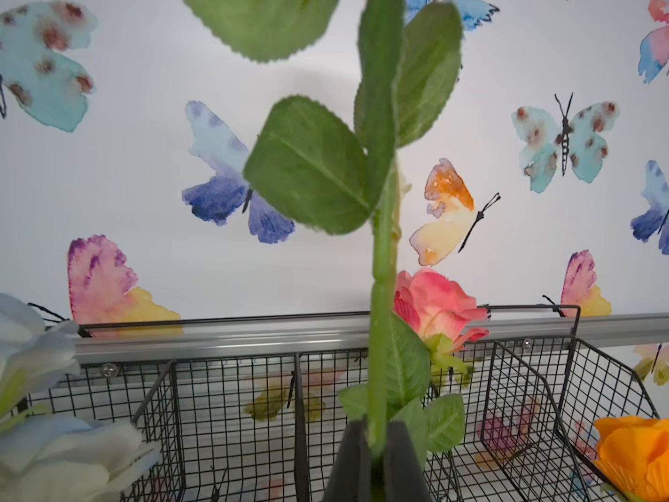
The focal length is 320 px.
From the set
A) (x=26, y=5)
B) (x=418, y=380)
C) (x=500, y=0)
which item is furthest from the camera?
(x=500, y=0)

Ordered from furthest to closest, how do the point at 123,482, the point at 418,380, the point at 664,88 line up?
the point at 664,88 → the point at 418,380 → the point at 123,482

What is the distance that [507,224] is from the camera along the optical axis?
359mm

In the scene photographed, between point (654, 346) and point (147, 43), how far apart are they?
0.72 metres

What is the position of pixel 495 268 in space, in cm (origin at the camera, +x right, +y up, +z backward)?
(19.9, -2.0, -36.7)

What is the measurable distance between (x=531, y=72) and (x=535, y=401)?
38.2 centimetres

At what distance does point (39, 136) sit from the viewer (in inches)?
11.21

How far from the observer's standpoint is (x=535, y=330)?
1.190ft

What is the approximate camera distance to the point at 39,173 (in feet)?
0.95

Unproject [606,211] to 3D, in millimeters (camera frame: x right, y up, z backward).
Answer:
(355, 49, -373)

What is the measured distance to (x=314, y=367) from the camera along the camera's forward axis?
0.34 meters

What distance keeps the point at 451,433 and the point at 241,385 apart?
22.0 cm

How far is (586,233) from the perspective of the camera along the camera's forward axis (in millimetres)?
375

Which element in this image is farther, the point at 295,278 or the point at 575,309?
the point at 575,309

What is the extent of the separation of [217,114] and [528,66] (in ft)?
1.06

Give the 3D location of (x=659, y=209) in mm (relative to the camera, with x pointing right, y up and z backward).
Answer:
(445, 53, -382)

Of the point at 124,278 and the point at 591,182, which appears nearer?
the point at 124,278

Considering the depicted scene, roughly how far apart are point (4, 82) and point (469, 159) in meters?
0.41

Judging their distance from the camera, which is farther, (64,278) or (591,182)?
(591,182)

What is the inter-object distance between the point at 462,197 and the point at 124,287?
1.135ft

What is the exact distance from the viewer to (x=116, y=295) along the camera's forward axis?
12.20 inches

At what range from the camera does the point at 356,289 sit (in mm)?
341

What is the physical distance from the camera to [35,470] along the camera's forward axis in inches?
5.97
